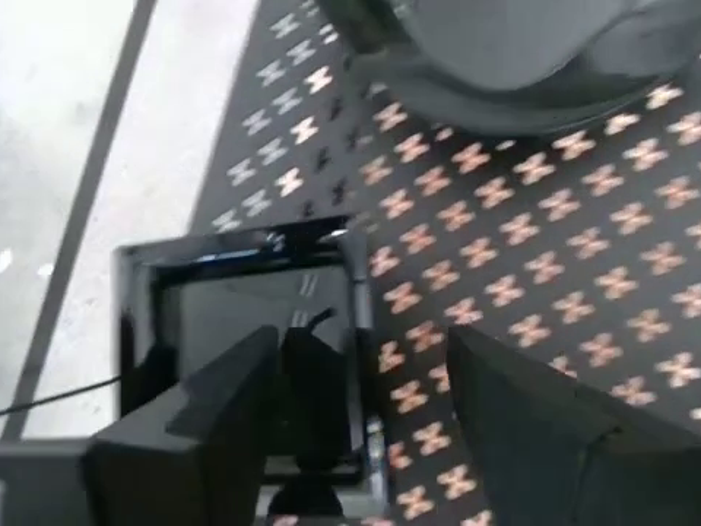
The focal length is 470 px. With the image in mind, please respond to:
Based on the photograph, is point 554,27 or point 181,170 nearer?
point 554,27

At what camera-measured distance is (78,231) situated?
132.4cm

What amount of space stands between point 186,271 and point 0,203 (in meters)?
1.674

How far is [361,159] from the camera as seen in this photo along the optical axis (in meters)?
0.132

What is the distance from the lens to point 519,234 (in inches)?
4.73

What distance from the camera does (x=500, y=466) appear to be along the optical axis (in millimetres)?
84

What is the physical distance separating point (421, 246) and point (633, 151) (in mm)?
55

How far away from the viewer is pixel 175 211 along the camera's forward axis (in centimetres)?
126.2

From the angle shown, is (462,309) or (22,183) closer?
(462,309)

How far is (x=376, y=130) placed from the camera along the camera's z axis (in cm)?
13.3

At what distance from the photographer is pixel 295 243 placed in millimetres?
113

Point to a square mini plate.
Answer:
(241,329)

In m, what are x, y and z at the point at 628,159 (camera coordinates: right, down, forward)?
(0.067, -0.025, 0.117)

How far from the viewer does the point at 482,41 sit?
0.122m

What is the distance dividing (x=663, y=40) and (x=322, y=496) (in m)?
0.132

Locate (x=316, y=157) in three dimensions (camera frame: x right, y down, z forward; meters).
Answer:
(-0.010, -0.030, 0.135)

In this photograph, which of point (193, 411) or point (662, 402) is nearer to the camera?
point (193, 411)

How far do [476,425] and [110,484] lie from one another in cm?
7.1
